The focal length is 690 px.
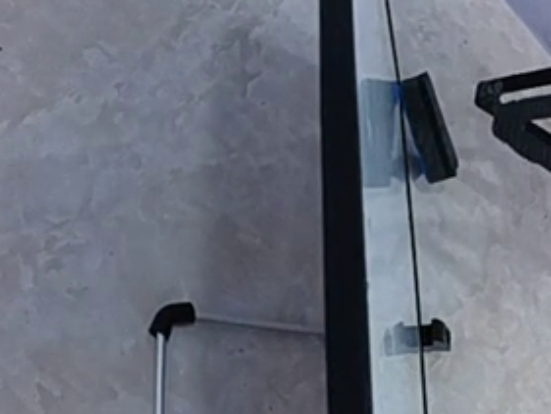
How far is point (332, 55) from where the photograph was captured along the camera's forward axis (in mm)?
113

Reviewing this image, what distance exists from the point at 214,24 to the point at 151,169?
4.89 inches

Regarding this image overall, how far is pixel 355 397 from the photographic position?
87 millimetres

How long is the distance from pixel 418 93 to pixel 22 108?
0.271 meters

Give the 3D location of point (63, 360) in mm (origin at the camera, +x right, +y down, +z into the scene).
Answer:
(-104, 74, 322)

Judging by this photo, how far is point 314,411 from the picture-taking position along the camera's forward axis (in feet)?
1.192

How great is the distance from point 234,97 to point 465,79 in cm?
21.2

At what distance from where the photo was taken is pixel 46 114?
372mm

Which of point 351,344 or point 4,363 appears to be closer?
point 351,344

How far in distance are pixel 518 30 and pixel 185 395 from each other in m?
0.465

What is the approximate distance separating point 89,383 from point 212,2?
26.8 centimetres

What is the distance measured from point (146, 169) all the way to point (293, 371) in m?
0.138

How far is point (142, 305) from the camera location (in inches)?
13.79

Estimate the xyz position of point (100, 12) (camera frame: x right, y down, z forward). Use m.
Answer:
(-0.112, -0.121, 0.418)

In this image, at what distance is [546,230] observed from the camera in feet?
1.650

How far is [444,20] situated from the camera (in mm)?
565

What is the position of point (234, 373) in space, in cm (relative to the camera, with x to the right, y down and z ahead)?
(-2.2, 8.7, 35.5)

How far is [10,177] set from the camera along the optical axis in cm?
34.9

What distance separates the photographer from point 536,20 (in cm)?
68.3
